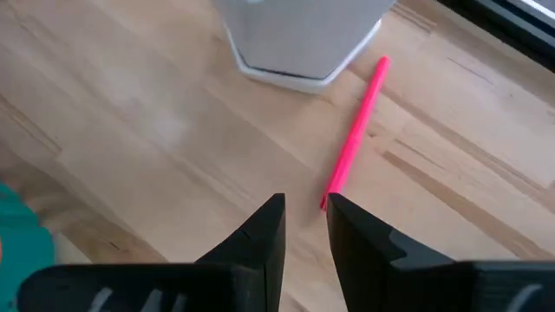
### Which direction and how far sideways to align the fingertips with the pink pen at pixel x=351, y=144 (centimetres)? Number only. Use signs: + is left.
-4.6

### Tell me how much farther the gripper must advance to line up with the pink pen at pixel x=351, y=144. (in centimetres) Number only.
12.5

